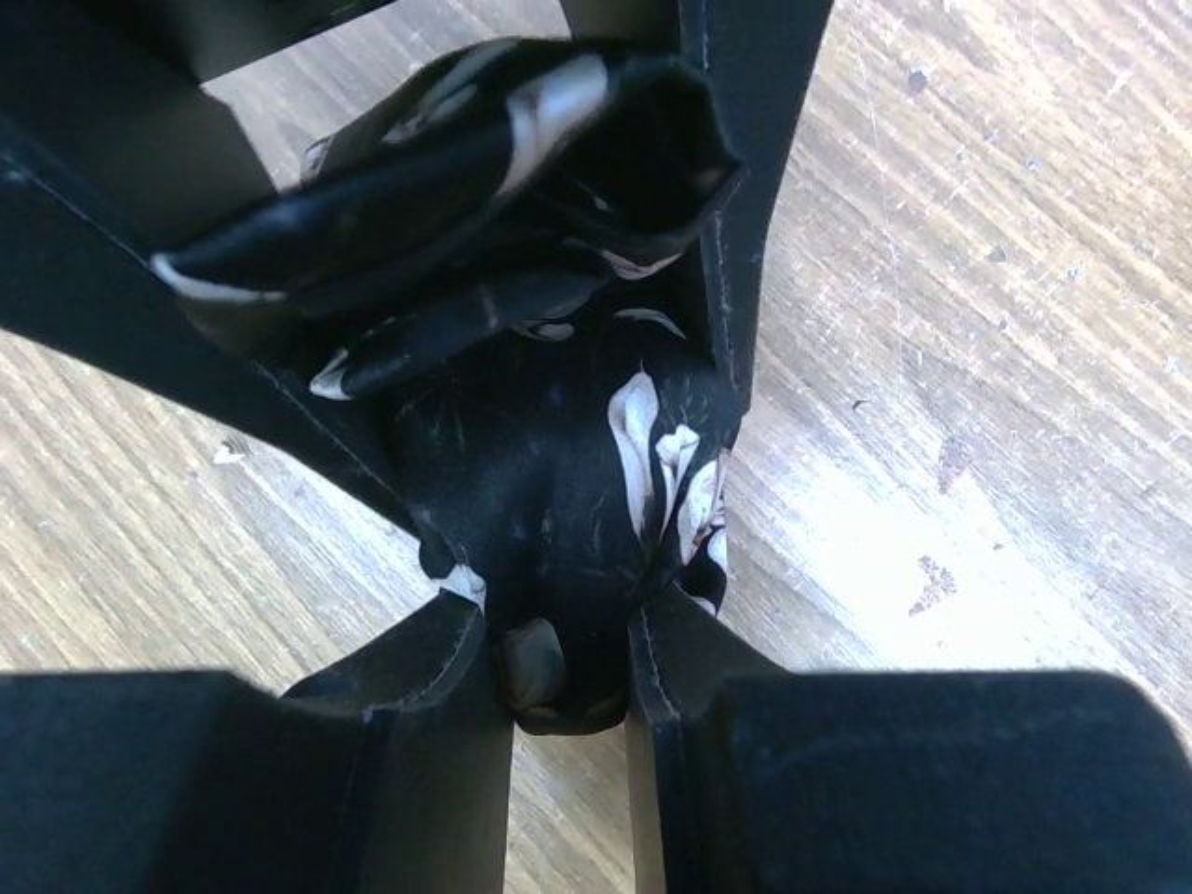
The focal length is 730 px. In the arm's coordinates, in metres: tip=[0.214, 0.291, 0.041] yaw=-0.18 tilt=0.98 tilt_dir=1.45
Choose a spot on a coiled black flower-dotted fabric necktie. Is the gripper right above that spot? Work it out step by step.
Coiled black flower-dotted fabric necktie: at (542, 468)
Spot straight below the gripper: (571, 547)
Error right in the picture ≈ 0.004 m
Error up in the picture ≈ 0.012 m
Picture right, in the arm's axes = (cos(yaw), sin(yaw)) = (cos(-0.18), sin(-0.18)) = (0.984, -0.179)
Picture up, in the arm's axes = (-sin(yaw), cos(yaw)) = (0.179, 0.984)
Move = error right × picture right + error up × picture up = 0.004 × (0.984, -0.179) + 0.012 × (0.179, 0.984) = (0.006, 0.011) m
Target = tip + move = (0.214, 0.291) + (0.006, 0.011) = (0.220, 0.302) m
Distance to move = √(0.006² + 0.011²) = 0.013 m
Lined up (within 0.02 m)? 0.013 < 0.02, so yes
